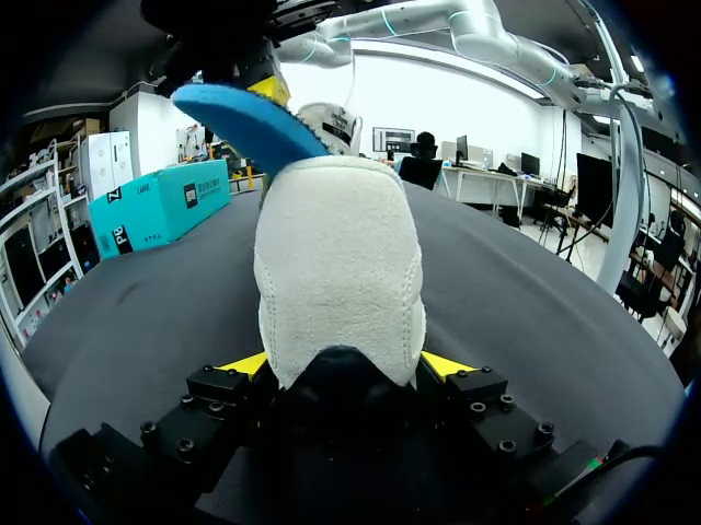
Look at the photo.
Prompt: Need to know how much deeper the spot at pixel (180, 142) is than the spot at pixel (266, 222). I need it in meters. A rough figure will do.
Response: The gap is 2.4 m.

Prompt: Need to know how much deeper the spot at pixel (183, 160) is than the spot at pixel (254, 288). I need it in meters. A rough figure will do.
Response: The gap is 2.3 m.

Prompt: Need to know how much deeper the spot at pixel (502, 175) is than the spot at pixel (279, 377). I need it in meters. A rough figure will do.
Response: The gap is 2.7 m.

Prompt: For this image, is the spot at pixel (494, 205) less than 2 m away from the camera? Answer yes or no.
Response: no

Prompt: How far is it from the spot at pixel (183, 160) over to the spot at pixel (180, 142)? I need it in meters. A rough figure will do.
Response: Approximately 0.3 m.

